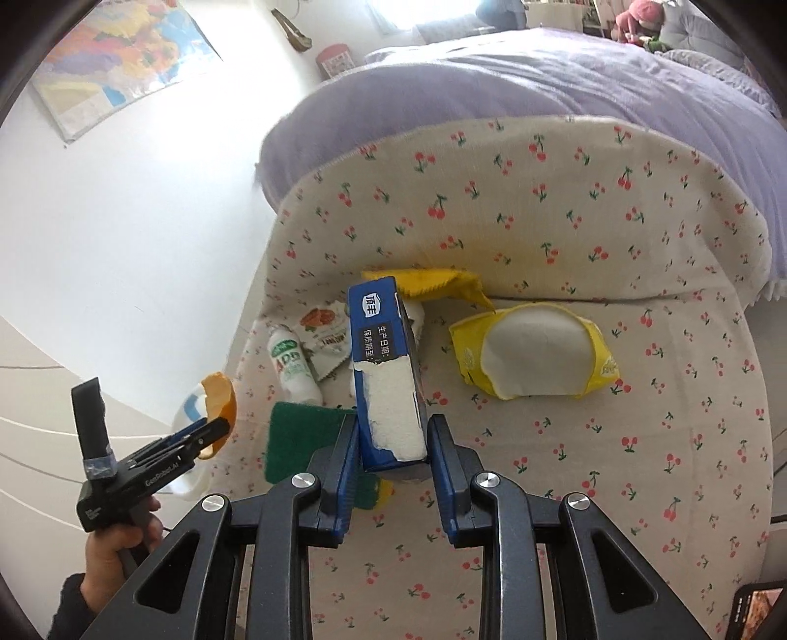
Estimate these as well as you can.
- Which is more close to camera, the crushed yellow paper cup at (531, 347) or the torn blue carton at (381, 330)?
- the torn blue carton
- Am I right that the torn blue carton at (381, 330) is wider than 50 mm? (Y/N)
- N
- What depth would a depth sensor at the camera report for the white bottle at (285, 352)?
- 296 mm
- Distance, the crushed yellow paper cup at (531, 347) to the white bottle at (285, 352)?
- 230 mm
